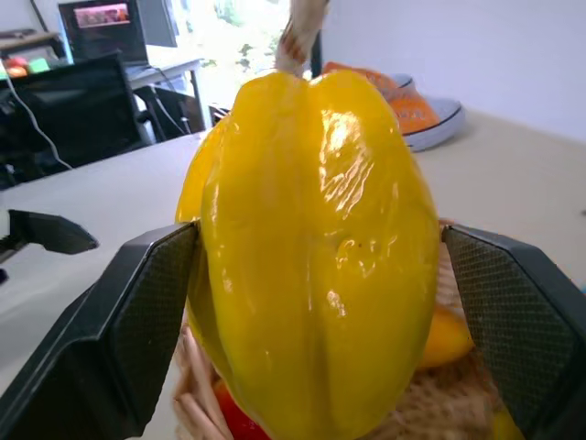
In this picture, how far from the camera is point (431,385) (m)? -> Approx. 0.205 m
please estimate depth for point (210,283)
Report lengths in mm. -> Approx. 87 mm
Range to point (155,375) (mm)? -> Approx. 69 mm
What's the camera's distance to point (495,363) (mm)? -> Approx. 73 mm
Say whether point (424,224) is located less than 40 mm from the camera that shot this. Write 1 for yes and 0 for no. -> 0
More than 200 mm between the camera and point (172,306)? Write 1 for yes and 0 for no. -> 0
